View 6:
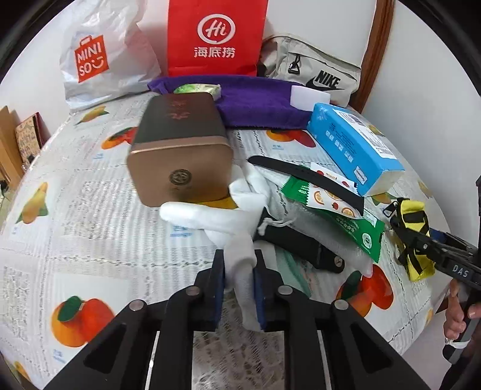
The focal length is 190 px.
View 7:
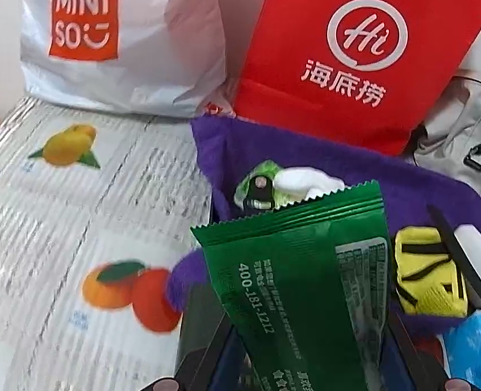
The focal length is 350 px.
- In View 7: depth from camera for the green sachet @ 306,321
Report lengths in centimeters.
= 9.6
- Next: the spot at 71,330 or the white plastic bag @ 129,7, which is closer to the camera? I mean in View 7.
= spot at 71,330
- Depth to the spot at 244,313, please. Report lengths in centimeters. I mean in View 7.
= 9.9
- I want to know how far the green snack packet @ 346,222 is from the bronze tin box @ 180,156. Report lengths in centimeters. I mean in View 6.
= 15.1
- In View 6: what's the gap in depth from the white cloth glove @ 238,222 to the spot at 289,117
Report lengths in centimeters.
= 11.8
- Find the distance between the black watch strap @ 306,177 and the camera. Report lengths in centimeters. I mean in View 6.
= 16.7
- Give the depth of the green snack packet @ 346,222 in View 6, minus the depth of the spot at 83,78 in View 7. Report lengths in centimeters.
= -17.3
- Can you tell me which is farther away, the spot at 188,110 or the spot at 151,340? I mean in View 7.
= spot at 188,110
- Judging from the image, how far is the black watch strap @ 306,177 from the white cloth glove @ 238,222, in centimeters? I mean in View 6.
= 8.5
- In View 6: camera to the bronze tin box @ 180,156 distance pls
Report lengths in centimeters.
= 12.3
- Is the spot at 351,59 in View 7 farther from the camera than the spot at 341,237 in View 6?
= Yep.
